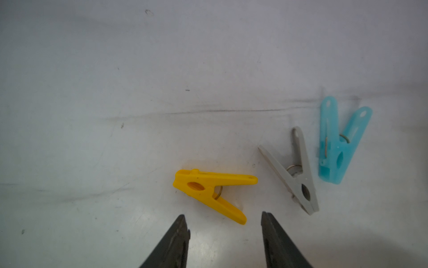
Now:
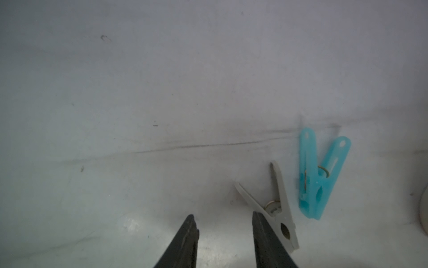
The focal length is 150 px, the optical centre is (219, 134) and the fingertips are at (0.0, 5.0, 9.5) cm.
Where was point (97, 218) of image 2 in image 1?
[132, 170]
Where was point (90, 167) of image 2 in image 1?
[129, 124]
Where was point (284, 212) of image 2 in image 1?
[305, 173]
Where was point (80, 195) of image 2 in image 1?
[118, 149]
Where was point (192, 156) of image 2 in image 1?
[219, 120]
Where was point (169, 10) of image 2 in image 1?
out of view
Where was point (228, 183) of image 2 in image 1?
[251, 147]
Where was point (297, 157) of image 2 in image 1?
[317, 126]
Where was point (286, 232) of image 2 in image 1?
[307, 192]
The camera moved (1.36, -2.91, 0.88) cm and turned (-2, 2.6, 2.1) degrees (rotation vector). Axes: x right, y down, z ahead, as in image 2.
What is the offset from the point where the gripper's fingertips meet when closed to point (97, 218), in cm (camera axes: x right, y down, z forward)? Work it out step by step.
Match in image 1: (132, 170)
Lens distortion: small
Corrected for the turn = (132, 170) rotated by (2, -2.6, -2.1) degrees = (125, 169)
Parallax in y = 169 - 218 = -49 px
Pixels from centre = 169 - 134 = 35 px
Depth = (focal length * move down - pixels from centre * move ahead) / parallax = (150 * (-2.91) - 35 * 0.88) / (-49) = (-436.5 - 30.8) / (-49) = -467.3 / (-49) = 9.5 cm
Right of the camera: about -7.8 cm
Down from the camera: about 5.0 cm
Offset = (right, down, depth) - fingertips = (-7.8, 5.0, 9.5) - (0.0, 5.0, 9.5) = (-7.8, 0.0, 0.0) cm
Between the fingers? no
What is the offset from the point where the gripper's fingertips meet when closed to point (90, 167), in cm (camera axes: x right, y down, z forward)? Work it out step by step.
Match in image 1: (129, 124)
Lens distortion: small
Corrected for the turn = (129, 124) rotated by (2, -2.6, -2.1) degrees = (119, 122)
Parallax in y = 122 - 167 = -45 px
Pixels from centre = 122 - 134 = -12 px
Depth = (focal length * move down - pixels from centre * move ahead) / parallax = (150 * (-2.91) - (-12) * 0.88) / (-45) = (-436.5 - (-10.56)) / (-45) = -425.94 / (-45) = 9.5 cm
Right of the camera = (x - centre x) * depth / focal length = (90 - 219) * 9.5 / 150 = -8.2 cm
Down from the camera = (y - centre y) * depth / focal length = (167 - 134) * 9.5 / 150 = 2.1 cm
Offset = (right, down, depth) - fingertips = (-8.2, 2.1, 9.5) - (0.0, 5.0, 9.5) = (-8.2, -2.9, 0.0) cm
Between the fingers? no
